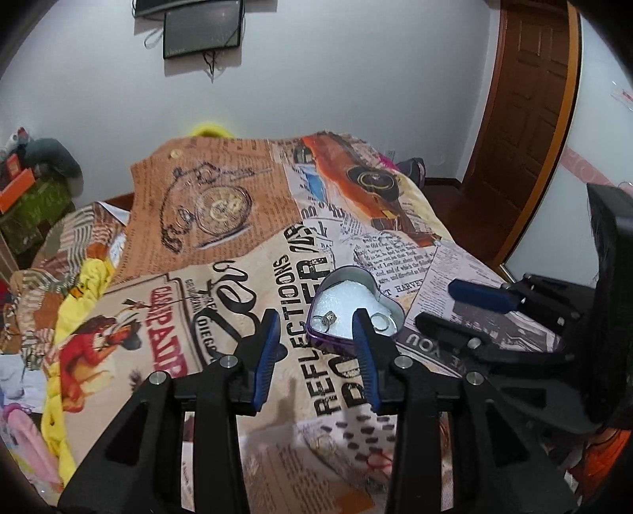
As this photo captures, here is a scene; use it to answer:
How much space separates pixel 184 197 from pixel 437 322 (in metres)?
0.516

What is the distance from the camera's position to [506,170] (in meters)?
1.385

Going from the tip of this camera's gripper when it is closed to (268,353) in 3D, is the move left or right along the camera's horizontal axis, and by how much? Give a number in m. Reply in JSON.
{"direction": "left", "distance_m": 0.018}

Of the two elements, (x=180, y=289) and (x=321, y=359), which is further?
(x=180, y=289)

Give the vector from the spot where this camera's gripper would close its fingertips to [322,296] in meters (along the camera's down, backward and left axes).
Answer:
(0.010, -0.130, -0.006)

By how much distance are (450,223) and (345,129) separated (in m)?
0.971

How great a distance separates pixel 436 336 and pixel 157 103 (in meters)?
1.450

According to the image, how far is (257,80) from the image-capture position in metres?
1.011

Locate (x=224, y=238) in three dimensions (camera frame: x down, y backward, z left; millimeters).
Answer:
(-32, -453, 182)

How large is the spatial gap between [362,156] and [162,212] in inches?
22.66

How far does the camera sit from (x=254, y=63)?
0.937 meters

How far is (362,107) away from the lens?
1.298 metres

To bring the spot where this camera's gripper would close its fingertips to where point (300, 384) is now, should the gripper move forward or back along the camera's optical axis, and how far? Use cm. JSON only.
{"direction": "forward", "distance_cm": 6.3}

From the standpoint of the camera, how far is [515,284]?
0.143 meters

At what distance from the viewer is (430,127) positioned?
151.4 cm

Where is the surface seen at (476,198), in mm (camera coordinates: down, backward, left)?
(-492, -1765, -1395)

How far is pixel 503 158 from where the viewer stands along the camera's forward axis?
1.381m

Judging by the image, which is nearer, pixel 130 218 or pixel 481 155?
pixel 130 218

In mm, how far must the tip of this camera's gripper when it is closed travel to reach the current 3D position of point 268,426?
117

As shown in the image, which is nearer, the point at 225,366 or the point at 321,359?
the point at 225,366

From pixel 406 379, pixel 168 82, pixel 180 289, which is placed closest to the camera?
pixel 406 379

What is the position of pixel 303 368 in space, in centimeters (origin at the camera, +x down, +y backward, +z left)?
(10.4, -20.7, 1.2)

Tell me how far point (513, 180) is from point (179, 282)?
208.4cm

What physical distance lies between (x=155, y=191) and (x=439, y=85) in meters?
1.831

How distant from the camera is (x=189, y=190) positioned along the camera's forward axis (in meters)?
0.473

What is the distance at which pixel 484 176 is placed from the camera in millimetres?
1617

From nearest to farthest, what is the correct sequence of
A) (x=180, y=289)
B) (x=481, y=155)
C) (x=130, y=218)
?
(x=180, y=289) → (x=130, y=218) → (x=481, y=155)
